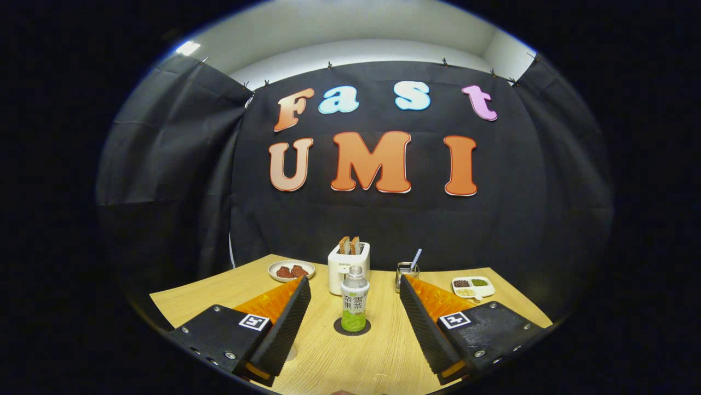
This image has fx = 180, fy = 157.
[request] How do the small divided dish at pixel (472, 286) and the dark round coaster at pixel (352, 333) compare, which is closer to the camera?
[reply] the dark round coaster
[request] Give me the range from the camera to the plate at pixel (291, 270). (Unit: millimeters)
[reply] 623 millimeters
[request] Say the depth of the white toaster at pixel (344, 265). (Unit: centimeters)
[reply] 48.2 centimeters
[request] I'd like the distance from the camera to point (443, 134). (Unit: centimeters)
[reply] 67.3 centimeters
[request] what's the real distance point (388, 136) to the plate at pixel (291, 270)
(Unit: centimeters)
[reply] 75.3 centimeters
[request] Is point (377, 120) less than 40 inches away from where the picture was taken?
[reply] yep
